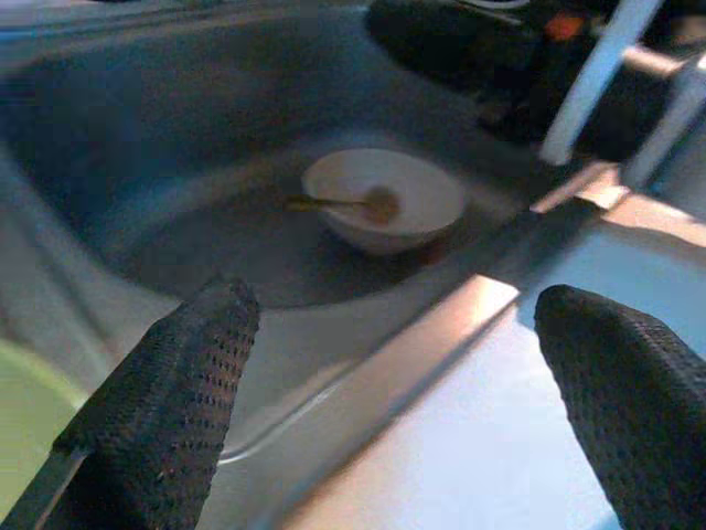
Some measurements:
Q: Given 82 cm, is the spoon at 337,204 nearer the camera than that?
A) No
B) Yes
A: B) Yes
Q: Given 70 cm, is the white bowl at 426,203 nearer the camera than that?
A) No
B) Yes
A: B) Yes
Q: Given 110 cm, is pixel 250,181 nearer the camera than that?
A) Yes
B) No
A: A) Yes
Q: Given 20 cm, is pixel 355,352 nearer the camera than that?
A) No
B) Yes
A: B) Yes
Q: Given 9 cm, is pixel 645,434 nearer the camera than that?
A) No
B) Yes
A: B) Yes
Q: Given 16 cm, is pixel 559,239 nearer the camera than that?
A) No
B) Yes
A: A) No
